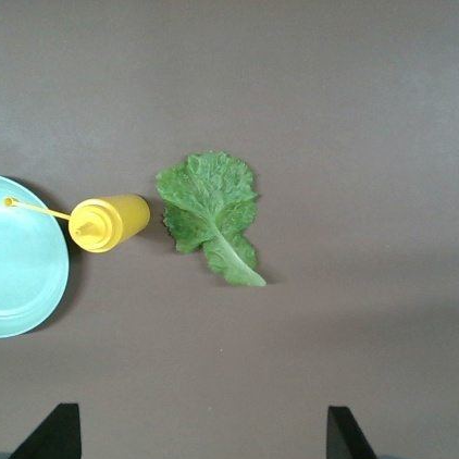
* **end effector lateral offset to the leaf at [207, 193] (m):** left 0.019
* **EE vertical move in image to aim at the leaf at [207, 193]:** up
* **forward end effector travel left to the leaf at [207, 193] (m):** 0.340
